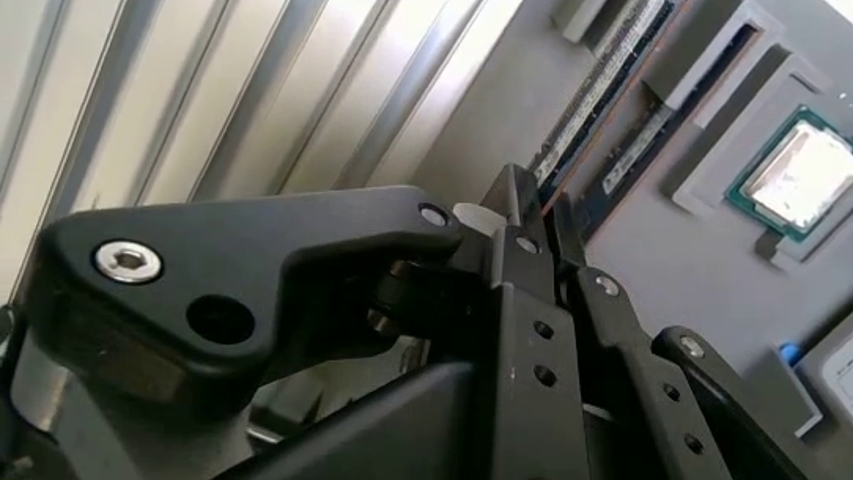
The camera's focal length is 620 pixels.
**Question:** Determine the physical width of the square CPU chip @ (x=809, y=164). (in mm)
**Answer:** It measures about 36 millimeters.

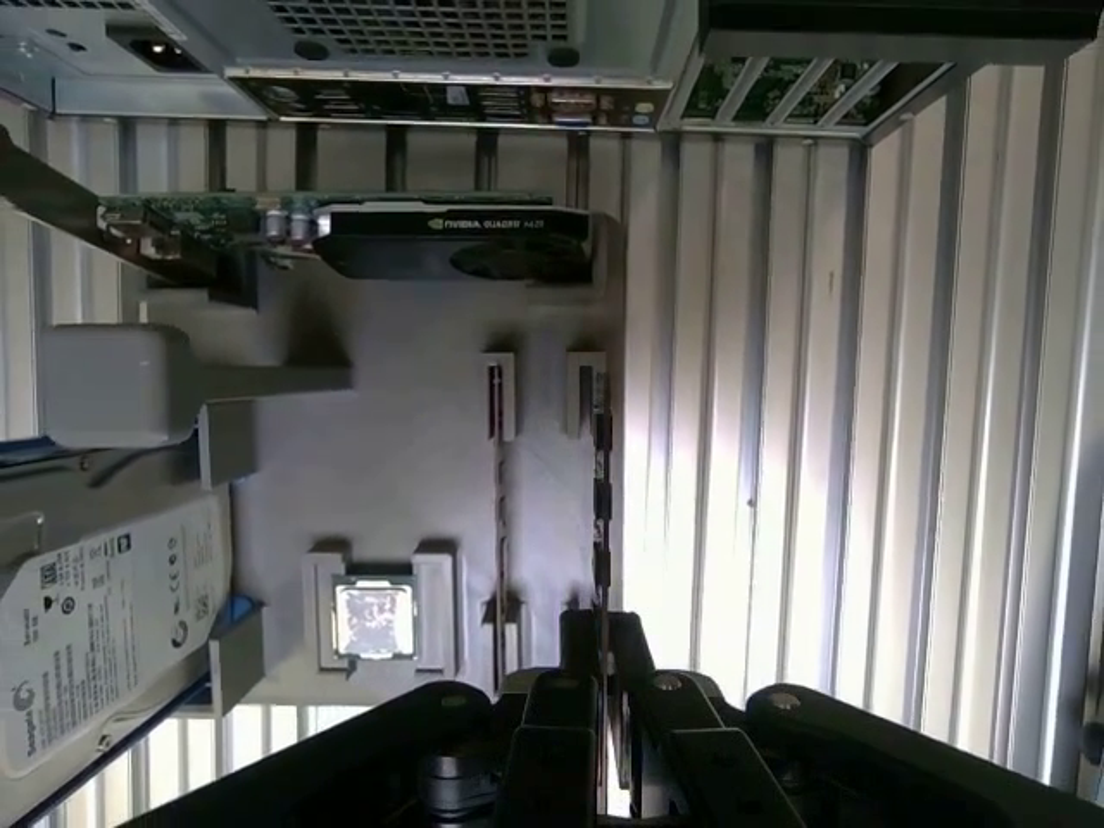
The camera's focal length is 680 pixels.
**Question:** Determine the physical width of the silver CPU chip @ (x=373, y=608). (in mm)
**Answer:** It measures about 34 millimeters.

